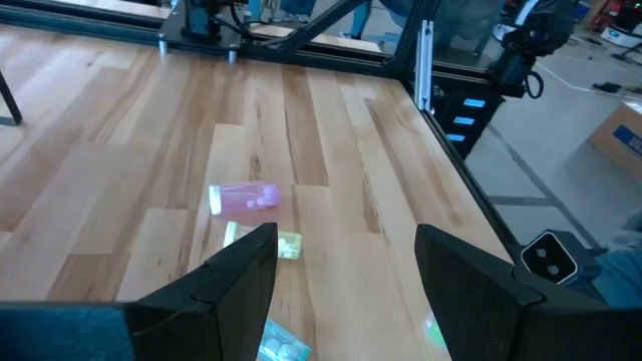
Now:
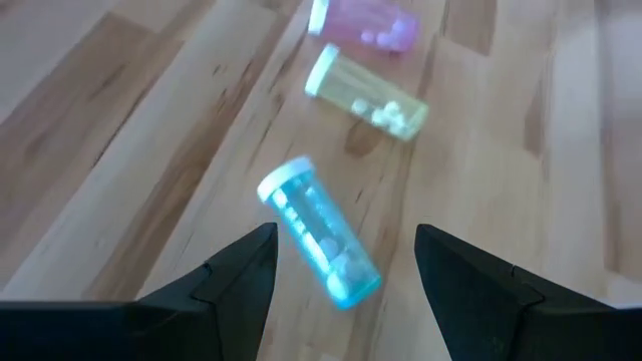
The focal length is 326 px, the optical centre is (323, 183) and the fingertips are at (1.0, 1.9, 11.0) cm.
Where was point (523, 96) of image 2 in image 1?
[357, 202]
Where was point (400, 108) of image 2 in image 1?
[286, 241]
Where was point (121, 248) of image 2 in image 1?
out of view
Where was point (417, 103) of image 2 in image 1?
[294, 234]
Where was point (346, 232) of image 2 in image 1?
[281, 329]
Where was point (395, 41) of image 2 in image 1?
[268, 200]
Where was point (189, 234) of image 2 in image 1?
out of view
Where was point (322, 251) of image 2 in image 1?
[270, 348]
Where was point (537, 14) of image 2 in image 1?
[348, 147]
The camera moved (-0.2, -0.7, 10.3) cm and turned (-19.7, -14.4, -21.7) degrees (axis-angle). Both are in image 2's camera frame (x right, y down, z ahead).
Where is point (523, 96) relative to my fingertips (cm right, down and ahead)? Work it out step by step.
Match in image 1: (357, 202)
Lens distortion: small
With the camera's turn undone = (357, 202) rotated by (19.7, 14.4, 21.7) degrees = (457, 117)
Disparity in x = 457 − 523 = -66 px
Pixels from centre = 457 − 323 = 134 px
Depth = (focal length × move right − pixels from centre × move ahead) ÷ disparity = (326 × (-0.2) − 134 × 10.3) ÷ (-66) = (-65.2 − 1380.2) ÷ (-66) = -1445.4 ÷ (-66) = 21.9 cm
Right of the camera ≈ 13.6 cm
Down from the camera ≈ -5.9 cm
Offset = (right, down, depth) − fingertips = (13.6, -5.9, 21.9) − (1.0, 1.9, 11.0) = (12.6, -7.8, 10.9) cm
Is that point where the fingertips would close? no
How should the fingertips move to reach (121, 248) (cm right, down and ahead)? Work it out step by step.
Match in image 1: out of view, so can't triangulate
Estimated depth ≈ 13.1 cm
Right of the camera = (x − centre x) × depth ÷ focal length = (121 − 323) × 13.1 ÷ 326 = -8.1 cm
Down from the camera = (y − centre y) × depth ÷ focal length = (248 − 183) × 13.1 ÷ 326 = 2.6 cm
Offset = (right, down, depth) − fingertips = (-8.1, 2.6, 13.1) − (1.0, 1.9, 11.0) = (-9.1, 0.7, 2.1) cm
Is that point where the fingertips would close? no
